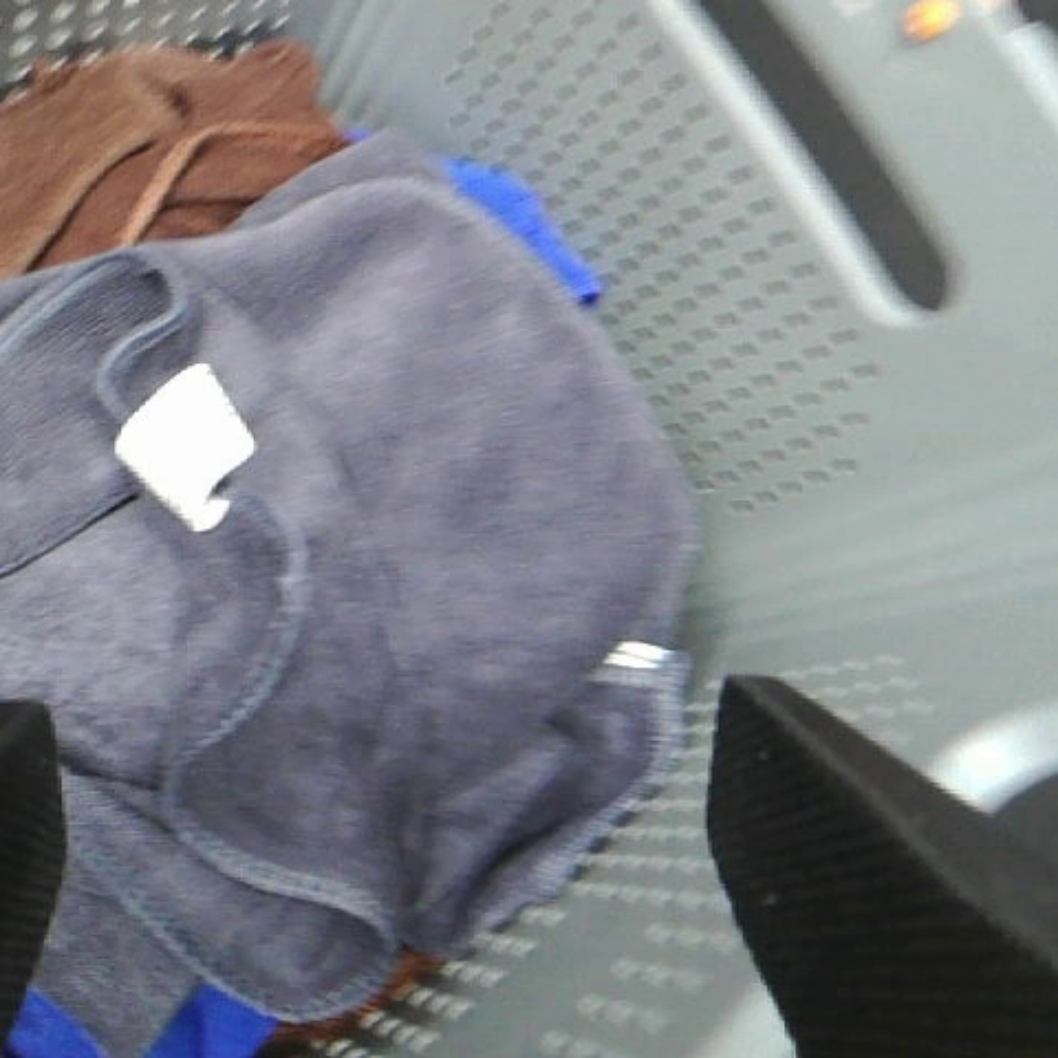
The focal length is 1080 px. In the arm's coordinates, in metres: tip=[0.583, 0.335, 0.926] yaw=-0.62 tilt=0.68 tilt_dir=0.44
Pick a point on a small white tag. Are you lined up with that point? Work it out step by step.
Small white tag: pixel (186, 439)
Where the gripper would land if it went straight down: (140, 744)
Error right in the image ≈ -0.002 m
Error up in the image ≈ 0.058 m
Image right, in the arm's axes = (cos(yaw), sin(yaw)) = (cos(-0.62), sin(-0.62)) = (0.814, -0.581)
Image up, in the arm's axes = (-sin(yaw), cos(yaw)) = (0.581, 0.814)
Move = error right · image right + error up · image up = -0.002 · (0.814, -0.581) + 0.058 · (0.581, 0.814) = (0.032, 0.048) m
Goal = tip + move = (0.583, 0.335) + (0.032, 0.048) = (0.615, 0.383) m
Distance to move = √(0.032² + 0.048²) = 0.058 m
Lined up (within 0.02 m)? 0.058 ≥ 0.02, so no
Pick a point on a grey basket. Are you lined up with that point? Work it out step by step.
Grey basket: pixel (827, 214)
Where the gripper would land if it went straight down: (140, 744)
Error right in the image ≈ 0.162 m
Error up in the image ≈ 0.135 m
Image right, in the arm's axes = (cos(yaw), sin(yaw)) = (cos(-0.62), sin(-0.62)) = (0.814, -0.581)
Image up, in the arm's axes = (-sin(yaw), cos(yaw)) = (0.581, 0.814)
Move = error right · image right + error up · image up = 0.162 · (0.814, -0.581) + 0.135 · (0.581, 0.814) = (0.210, 0.016) m
Goal = tip + move = (0.583, 0.335) + (0.210, 0.016) = (0.793, 0.351) m
Distance to move = √(0.210² + 0.016²) = 0.211 m
Lined up (within 0.02 m)? 0.211 ≥ 0.02, so no
